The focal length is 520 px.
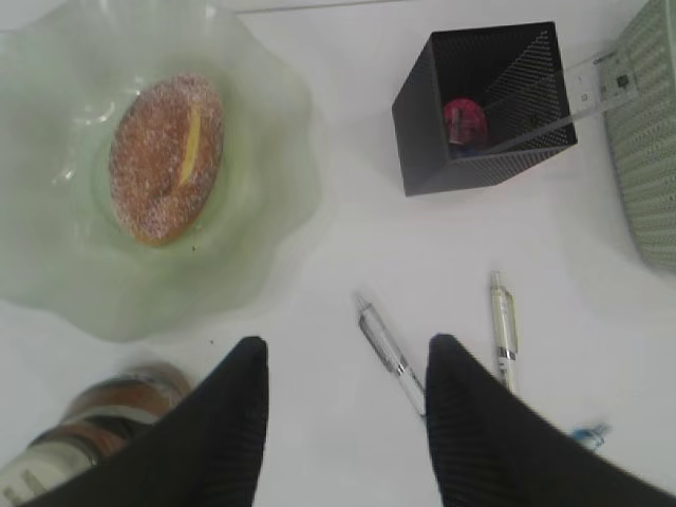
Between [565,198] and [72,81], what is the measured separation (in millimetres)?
356

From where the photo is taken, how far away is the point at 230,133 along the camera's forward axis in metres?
0.370

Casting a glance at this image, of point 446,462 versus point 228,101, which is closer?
point 446,462

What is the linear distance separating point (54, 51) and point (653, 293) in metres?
0.446

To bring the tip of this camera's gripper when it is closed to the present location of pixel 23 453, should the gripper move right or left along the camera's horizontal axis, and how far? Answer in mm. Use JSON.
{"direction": "left", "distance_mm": 118}

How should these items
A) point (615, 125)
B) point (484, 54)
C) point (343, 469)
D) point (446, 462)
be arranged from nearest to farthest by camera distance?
point (446, 462) < point (484, 54) < point (343, 469) < point (615, 125)

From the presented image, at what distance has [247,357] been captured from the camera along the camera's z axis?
10.4 centimetres

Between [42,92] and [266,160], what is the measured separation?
0.483 ft

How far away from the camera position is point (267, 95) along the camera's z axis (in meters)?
0.345

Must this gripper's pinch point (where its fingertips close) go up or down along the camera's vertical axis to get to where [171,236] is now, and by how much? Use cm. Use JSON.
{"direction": "up", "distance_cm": 3.2}

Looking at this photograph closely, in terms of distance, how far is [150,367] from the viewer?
1.149ft

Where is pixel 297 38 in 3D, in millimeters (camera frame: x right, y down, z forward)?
(-30, -147, 388)

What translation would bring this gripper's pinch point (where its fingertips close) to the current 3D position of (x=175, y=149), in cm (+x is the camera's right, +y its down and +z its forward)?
(-9.9, -8.3, 18.9)

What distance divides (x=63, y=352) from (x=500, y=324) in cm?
29.7

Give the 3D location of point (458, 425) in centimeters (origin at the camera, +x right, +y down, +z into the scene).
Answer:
(2.2, 3.4, 9.3)

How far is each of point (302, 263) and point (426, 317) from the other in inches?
3.80

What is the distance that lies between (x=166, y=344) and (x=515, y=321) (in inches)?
9.70

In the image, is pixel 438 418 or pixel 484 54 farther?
pixel 484 54

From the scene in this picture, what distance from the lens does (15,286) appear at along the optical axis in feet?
1.138

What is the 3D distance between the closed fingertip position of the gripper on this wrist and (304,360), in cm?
24.7

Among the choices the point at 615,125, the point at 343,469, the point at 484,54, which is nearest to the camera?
the point at 484,54

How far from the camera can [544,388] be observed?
0.374 meters

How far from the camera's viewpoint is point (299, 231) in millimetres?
371

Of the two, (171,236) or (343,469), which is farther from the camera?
(343,469)

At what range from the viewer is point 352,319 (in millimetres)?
367

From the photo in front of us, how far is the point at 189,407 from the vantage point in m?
0.087

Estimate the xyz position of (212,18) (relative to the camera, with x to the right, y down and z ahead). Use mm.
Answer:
(-80, -139, 334)
